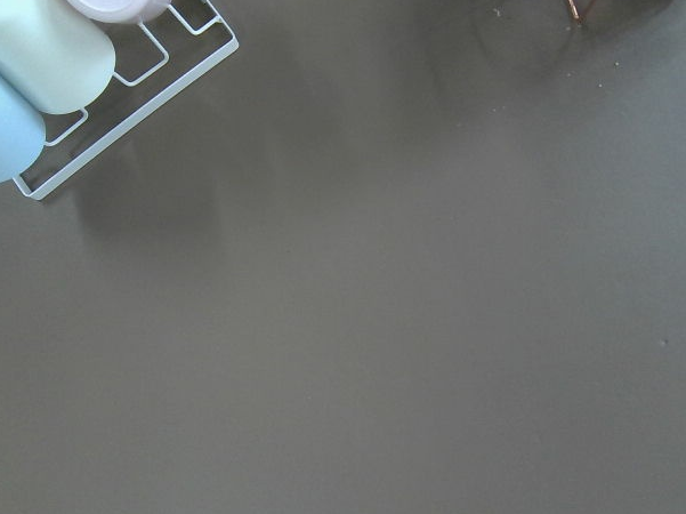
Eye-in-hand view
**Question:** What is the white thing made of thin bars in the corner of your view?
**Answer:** It is a wire rack holding pale, rounded objects.

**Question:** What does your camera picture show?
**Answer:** It shows a mostly empty grey surface, with part of a white rack of pale, rounded items in one corner and a bit of a thin coppery object at the top edge.

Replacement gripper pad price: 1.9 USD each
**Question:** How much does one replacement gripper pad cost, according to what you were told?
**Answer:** One replacement gripper pad costs 1.9 USD.

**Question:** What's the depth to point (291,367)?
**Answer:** ~43 cm

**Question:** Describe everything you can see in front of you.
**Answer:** Most of the view is a plain, dark grey surface with a few small specks on it. In the upper left corner is a white wire rack with pale, rounded objects in it, one of them light blue. At the top edge, towards the right, a small part of a thin copper-coloured object is visible.

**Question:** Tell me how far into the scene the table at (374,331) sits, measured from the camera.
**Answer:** ~43 cm

